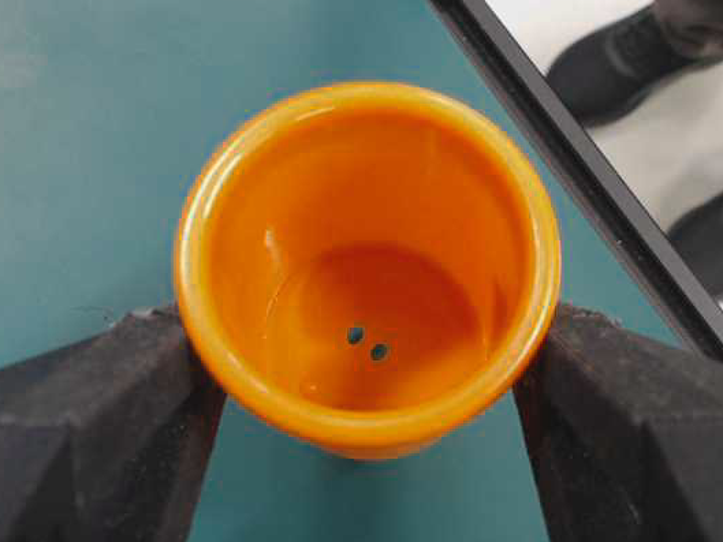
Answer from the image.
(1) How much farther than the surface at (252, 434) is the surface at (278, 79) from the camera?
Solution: Approximately 32 mm
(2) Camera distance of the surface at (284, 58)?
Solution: Approximately 230 mm
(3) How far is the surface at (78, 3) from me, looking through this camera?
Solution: Approximately 234 mm
